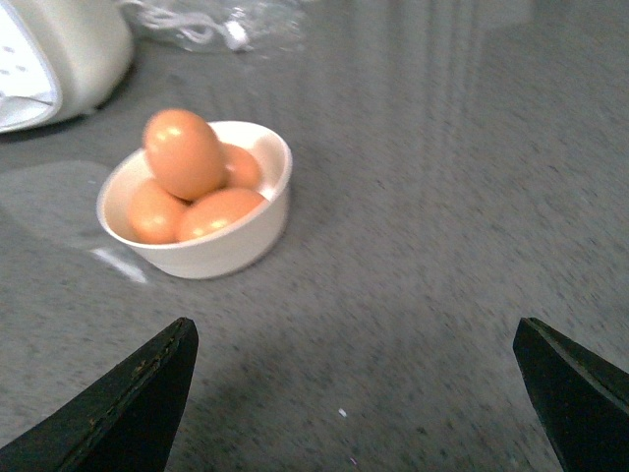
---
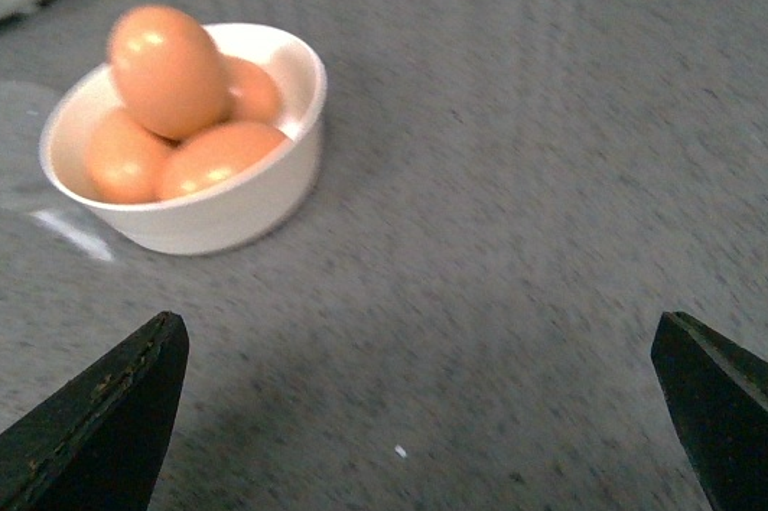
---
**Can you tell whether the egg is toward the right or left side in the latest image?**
Left

